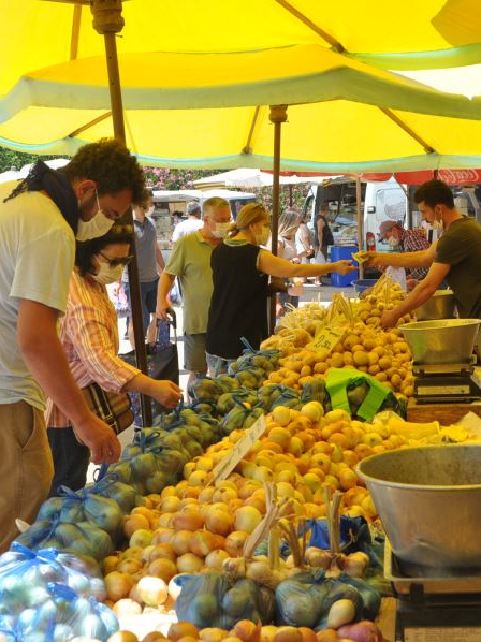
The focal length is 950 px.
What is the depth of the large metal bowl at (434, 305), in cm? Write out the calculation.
Opposite edges: (414, 311), (456, 311)
Actual size ≈ 31.1 cm
Size in pixels = 456 - 414 = 42 px
Distance from the camera = focal length · actual size / size in pixels = 950 · 31.1 / 42 = 703.5 cm
